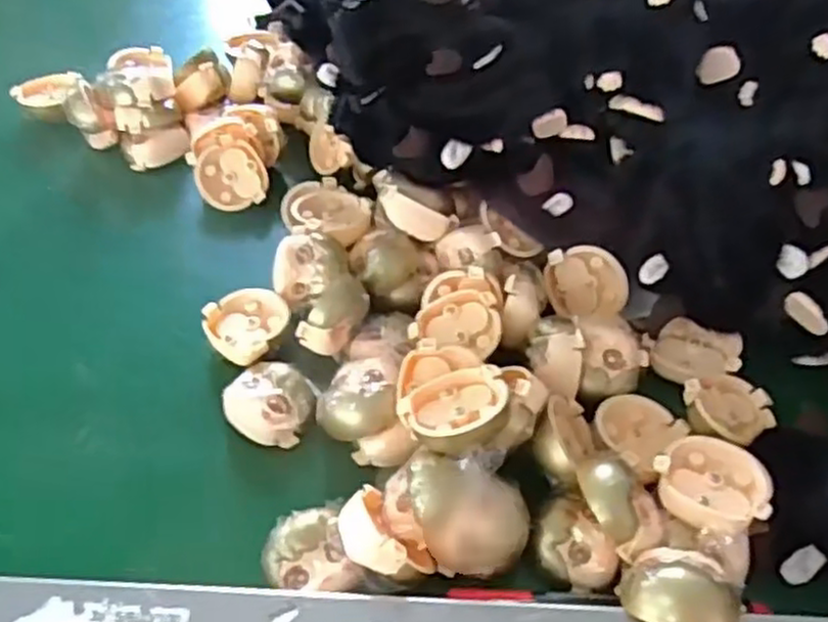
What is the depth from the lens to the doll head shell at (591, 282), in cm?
46.5
